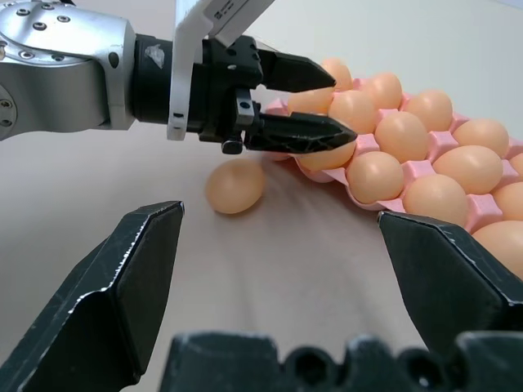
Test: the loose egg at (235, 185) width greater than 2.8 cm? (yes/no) Yes.
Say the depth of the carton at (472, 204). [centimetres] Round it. About 23 cm.
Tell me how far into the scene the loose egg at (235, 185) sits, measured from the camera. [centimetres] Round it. About 24 cm.
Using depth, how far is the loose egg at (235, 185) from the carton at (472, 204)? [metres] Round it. About 0.17 m.
